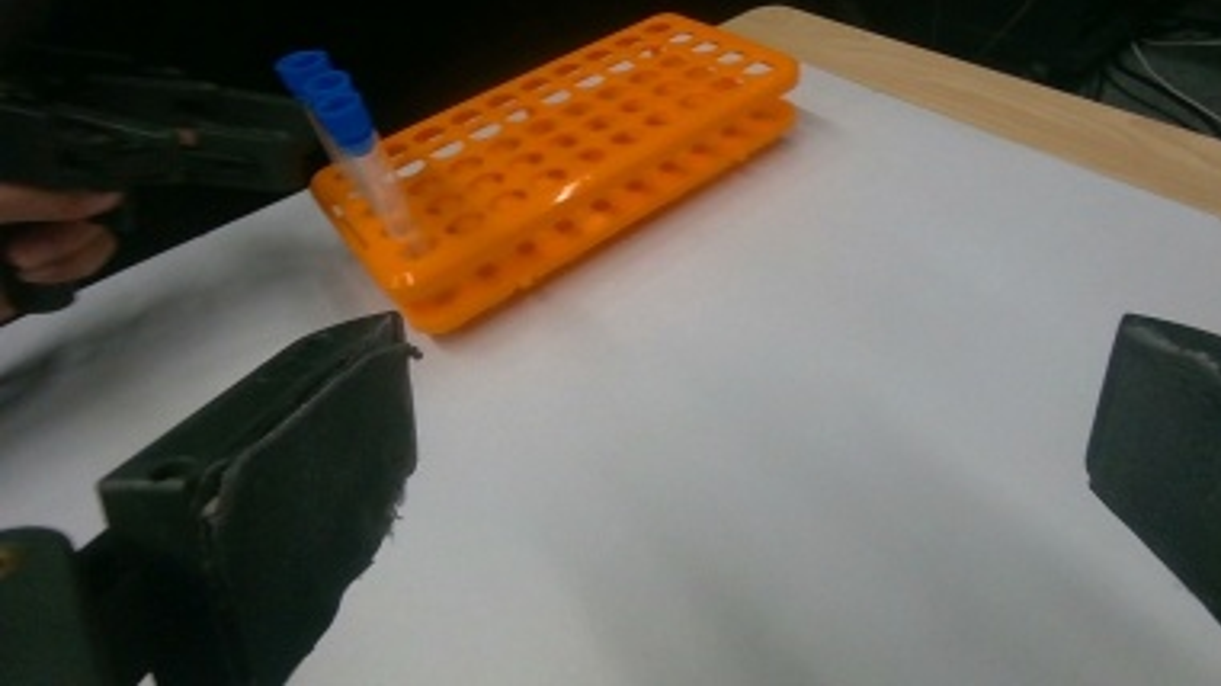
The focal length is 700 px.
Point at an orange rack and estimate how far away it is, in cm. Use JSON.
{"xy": [546, 165], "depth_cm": 33.6}
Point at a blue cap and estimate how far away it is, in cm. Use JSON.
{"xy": [299, 65], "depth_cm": 27.5}
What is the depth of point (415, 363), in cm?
31.8
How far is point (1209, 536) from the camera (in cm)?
7.2
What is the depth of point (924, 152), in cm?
38.0
